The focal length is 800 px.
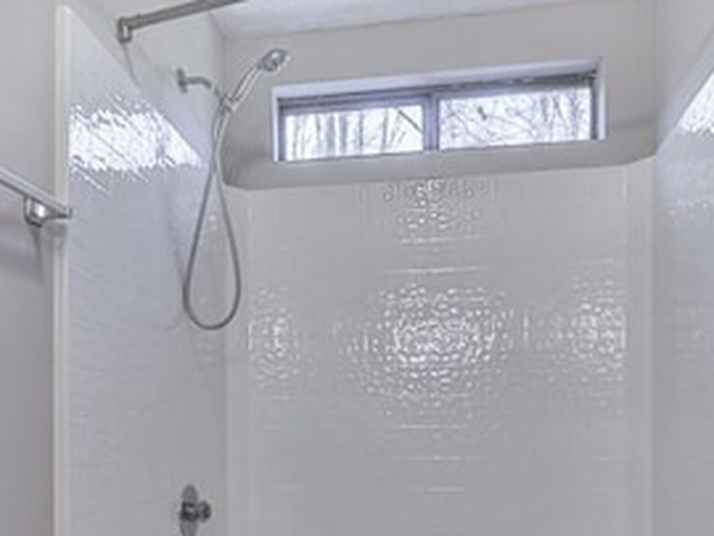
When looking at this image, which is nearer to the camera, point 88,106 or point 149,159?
point 88,106

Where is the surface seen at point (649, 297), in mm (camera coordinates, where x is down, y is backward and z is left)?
(122, -2821, -929)

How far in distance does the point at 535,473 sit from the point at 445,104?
4.63ft

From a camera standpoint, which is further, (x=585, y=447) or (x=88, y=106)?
(x=585, y=447)

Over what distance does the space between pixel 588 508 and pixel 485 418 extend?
1.46 ft

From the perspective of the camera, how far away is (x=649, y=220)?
288 cm

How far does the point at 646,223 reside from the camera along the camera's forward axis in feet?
9.45

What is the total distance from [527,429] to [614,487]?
0.33 m

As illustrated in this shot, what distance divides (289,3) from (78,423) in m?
1.84

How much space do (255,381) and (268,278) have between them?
1.26 feet

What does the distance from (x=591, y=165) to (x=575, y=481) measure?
1.11 meters

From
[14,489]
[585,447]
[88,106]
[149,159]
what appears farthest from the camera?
[585,447]

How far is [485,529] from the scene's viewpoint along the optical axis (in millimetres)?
2726

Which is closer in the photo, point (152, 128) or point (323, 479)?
point (152, 128)

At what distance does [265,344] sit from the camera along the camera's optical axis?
2.94m

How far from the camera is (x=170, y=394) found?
2.30 metres

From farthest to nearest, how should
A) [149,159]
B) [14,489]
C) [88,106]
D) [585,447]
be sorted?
1. [585,447]
2. [149,159]
3. [88,106]
4. [14,489]

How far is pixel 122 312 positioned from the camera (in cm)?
199

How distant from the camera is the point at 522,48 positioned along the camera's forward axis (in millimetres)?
3137

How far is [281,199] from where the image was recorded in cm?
303

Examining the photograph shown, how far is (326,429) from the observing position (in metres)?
2.84

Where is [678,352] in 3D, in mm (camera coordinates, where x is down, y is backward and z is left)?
(267, -2484, -909)

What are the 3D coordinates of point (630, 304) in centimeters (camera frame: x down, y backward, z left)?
(15, -284, -88)
